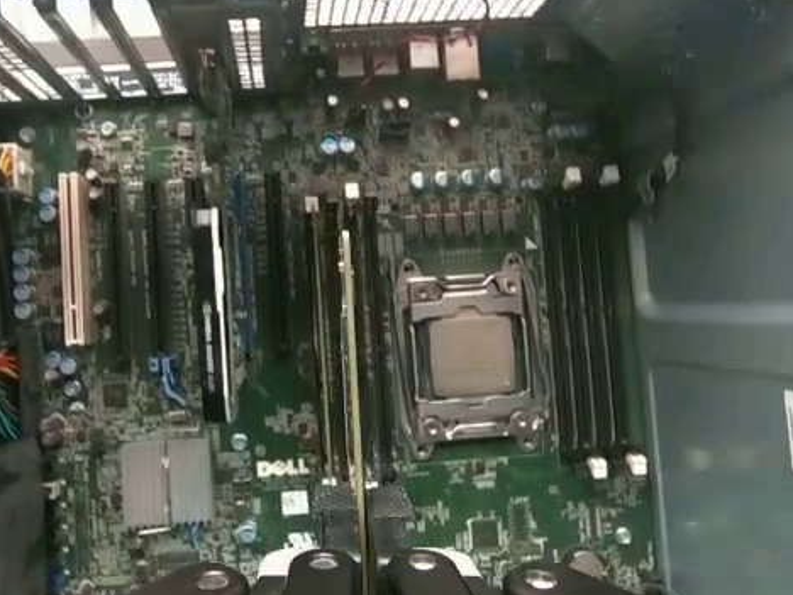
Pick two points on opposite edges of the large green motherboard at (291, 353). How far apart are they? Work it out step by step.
True size ≈ 29.8 cm
Endpoints: (44, 374), (623, 326)
Apparent size = √((623 - 44)² + (374 - 326)²) = 581 px
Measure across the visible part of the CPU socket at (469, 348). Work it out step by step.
True size ≈ 8.4 cm
Endpoints: (462, 275), (478, 438)
Apparent size = √((478 - 462)² + (438 - 275)²) = 164 px
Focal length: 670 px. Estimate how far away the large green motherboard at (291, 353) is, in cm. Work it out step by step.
Distance from the camera = focal length × true size / apparent size = 670 × 29.8 / 581 = 34.4 cm
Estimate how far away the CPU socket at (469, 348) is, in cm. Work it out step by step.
Distance from the camera = focal length × true size / apparent size = 670 × 8.4 / 164 = 34.3 cm
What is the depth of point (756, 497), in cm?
27.3
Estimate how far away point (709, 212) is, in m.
0.297
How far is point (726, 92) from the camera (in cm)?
27.7
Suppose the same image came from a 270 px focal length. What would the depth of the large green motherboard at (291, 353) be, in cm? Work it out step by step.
Distance from the camera = focal length × true size / apparent size = 270 × 29.8 / 581 = 13.8 cm
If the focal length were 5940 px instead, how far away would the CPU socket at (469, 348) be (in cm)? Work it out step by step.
Distance from the camera = focal length × true size / apparent size = 5940 × 8.4 / 164 = 304.2 cm
